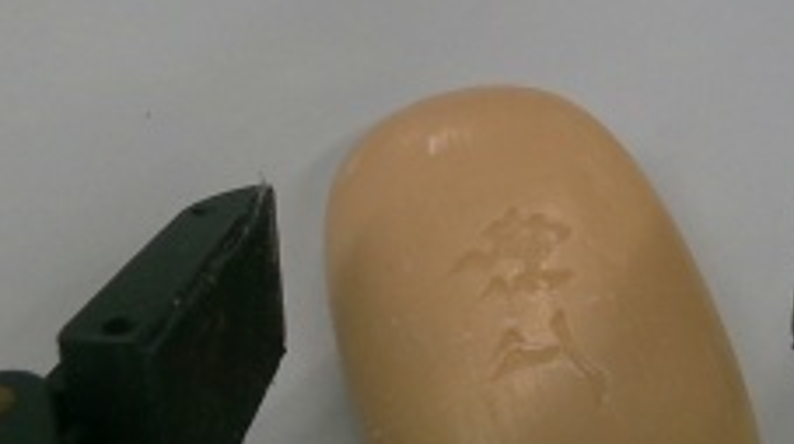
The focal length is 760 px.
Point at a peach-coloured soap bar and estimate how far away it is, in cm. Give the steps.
Location: (540, 372)
Endpoints: (360, 413), (713, 313)
Size in pixels = sqrt((713 - 360)^2 + (413 - 313)^2) = 367 px
True size: about 5.5 cm
Depth = focal length * true size / size in pixels = 760 * 5.5 / 367 = 11.4 cm
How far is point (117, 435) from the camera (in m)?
0.07
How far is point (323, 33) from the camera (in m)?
0.17
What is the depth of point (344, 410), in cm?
12.9
